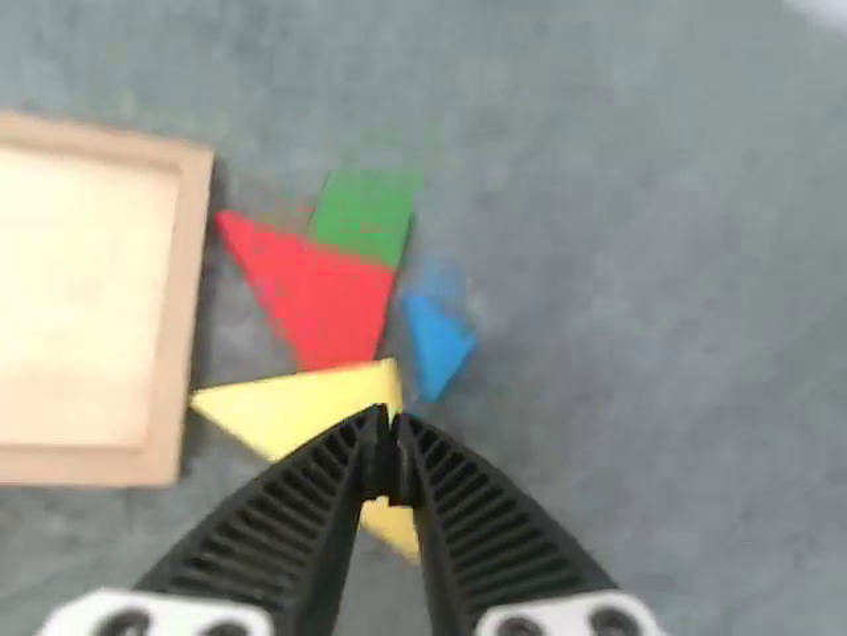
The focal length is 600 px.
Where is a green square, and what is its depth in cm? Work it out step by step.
Position in the image: (364, 213)
Opposite edges: (317, 198), (412, 223)
Size in the image = √((412 − 317)² + (223 − 198)²) = 98 px
Actual size ≈ 4.0 cm
Distance from the camera = focal length × actual size / size in the image = 600 × 4.0 / 98 = 24.5 cm
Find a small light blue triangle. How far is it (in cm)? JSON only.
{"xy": [436, 338], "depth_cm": 23.0}
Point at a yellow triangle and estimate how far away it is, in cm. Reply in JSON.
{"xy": [298, 404], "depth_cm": 20.5}
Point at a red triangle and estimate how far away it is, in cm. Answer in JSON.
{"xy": [319, 293], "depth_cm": 22.2}
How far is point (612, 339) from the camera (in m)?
0.265
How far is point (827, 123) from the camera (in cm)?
35.7
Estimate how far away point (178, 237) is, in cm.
20.7
